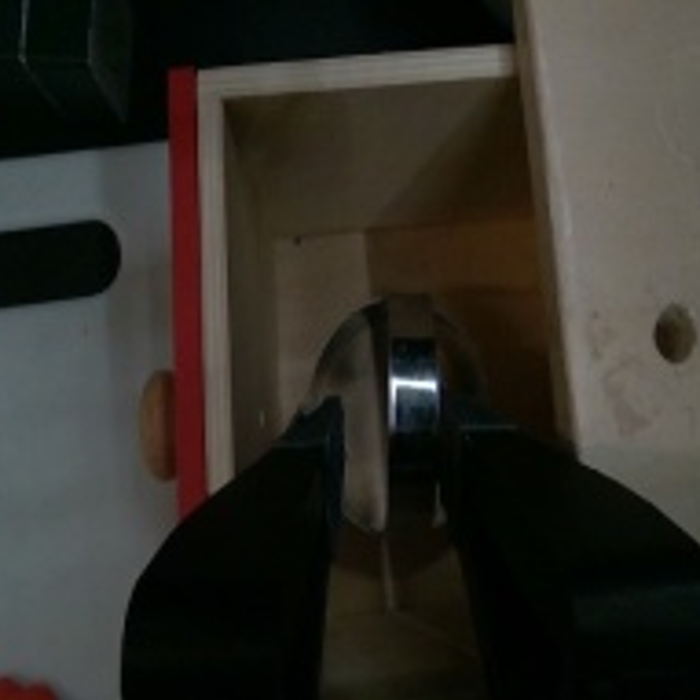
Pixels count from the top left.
The estimated depth of the surface at 617,668 from the camera is 0.07m.
In this photo, of the surface at 577,503 and the surface at 1,243, the one closer to the camera is the surface at 577,503.
In camera coordinates, the surface at 251,643 has a depth of 0.07m.
From the lens, the surface at 694,566 is about 0.07m away.
The camera is separated from the surface at 599,514 by 0.08m.
The segment joining the surface at 196,547 and the surface at 617,668 has a length of 0.06m.
In this image, the depth of the surface at 196,547 is roughly 0.08m.
